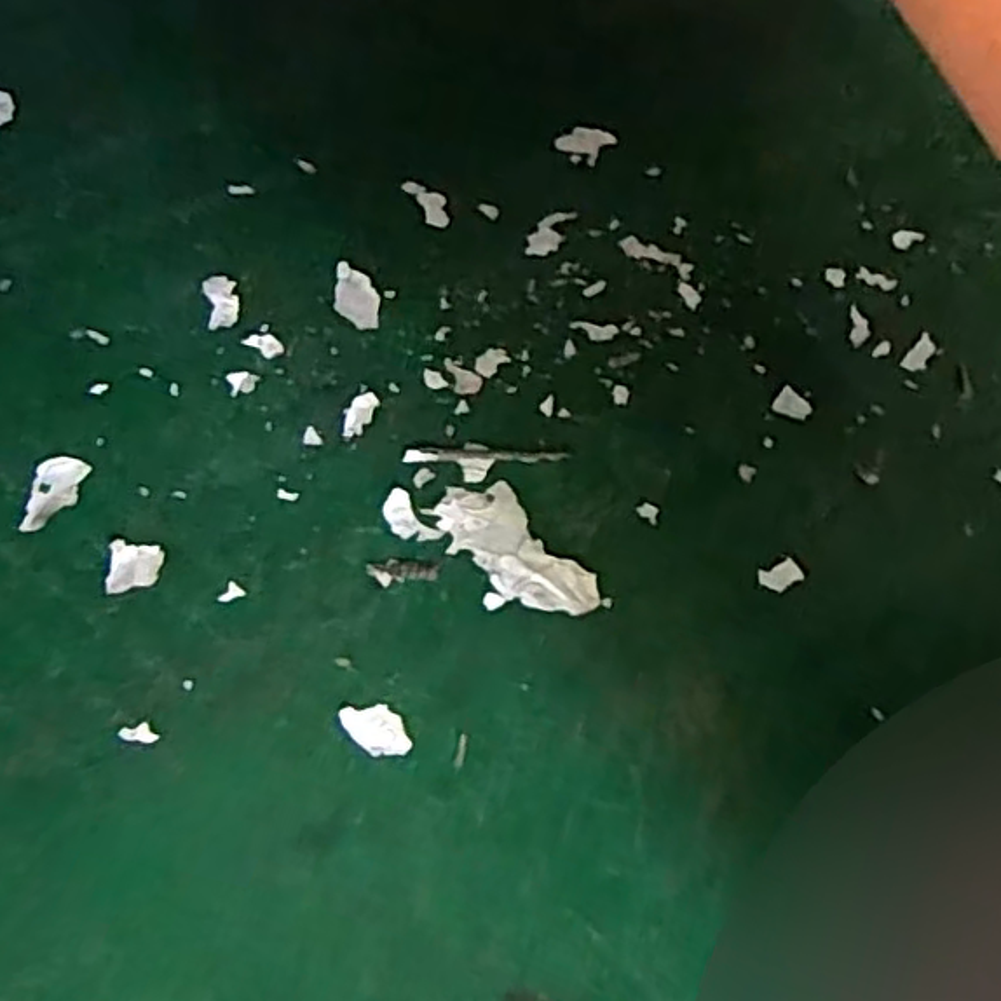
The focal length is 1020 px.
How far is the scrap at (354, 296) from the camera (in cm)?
68.1
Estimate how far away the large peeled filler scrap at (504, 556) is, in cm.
58.5
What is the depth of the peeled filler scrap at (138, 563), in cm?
57.1
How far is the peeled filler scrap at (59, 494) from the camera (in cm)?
59.0
